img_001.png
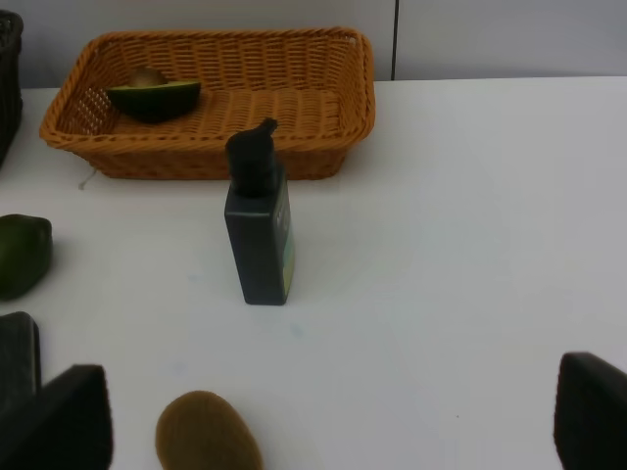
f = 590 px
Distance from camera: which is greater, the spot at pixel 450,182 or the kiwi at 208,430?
the spot at pixel 450,182
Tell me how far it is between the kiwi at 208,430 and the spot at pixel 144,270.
about 0.183 meters
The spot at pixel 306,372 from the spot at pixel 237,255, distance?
about 0.097 meters
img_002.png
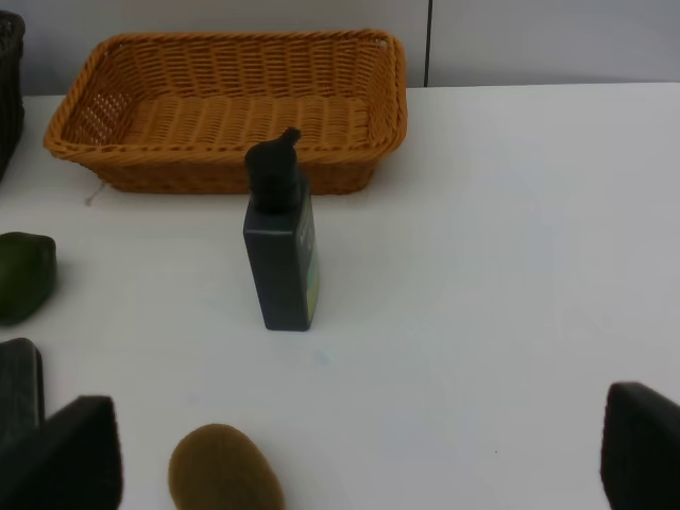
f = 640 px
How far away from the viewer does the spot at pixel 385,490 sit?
about 0.381 meters
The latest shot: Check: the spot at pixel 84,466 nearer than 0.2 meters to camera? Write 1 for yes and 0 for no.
1
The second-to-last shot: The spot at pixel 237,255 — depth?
about 0.414 meters
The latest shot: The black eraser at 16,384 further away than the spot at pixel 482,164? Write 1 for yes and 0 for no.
0
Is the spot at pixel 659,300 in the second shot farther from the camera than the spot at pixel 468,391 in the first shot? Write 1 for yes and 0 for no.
1
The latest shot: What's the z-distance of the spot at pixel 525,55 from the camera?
about 0.690 meters
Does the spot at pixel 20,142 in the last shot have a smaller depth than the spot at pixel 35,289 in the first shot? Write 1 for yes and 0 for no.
0
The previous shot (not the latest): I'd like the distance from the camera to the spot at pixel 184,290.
about 0.481 meters
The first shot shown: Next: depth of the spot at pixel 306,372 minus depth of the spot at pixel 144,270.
about -0.075 meters
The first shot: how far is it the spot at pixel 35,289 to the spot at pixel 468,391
about 0.350 meters
